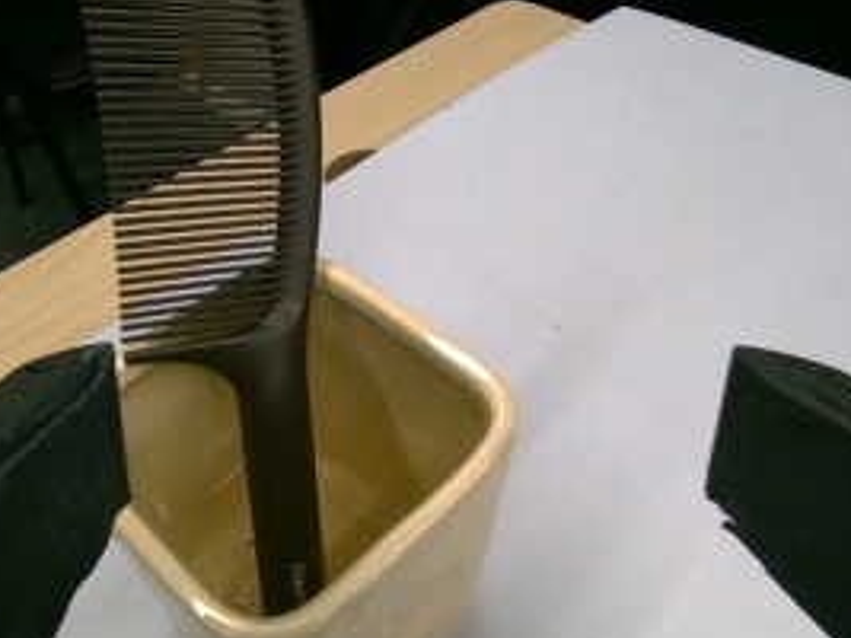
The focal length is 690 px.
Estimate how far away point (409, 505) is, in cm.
22.4
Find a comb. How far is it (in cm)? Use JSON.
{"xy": [202, 59], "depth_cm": 13.5}
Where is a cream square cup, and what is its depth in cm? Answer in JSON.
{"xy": [412, 406], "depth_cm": 18.3}
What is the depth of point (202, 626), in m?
0.12
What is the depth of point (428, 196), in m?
0.36
